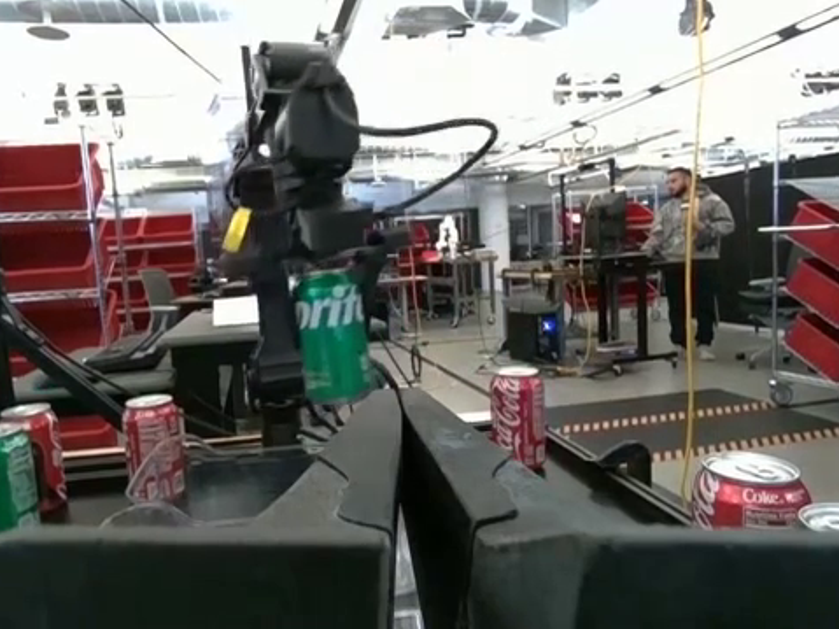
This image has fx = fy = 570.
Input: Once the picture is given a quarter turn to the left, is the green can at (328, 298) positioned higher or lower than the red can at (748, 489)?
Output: lower
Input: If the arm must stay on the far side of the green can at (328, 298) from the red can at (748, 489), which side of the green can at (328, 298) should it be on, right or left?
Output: left
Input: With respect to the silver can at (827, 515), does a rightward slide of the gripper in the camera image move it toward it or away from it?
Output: toward it
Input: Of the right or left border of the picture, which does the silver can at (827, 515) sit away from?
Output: left
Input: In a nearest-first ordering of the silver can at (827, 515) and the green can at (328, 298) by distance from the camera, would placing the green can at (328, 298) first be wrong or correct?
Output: wrong
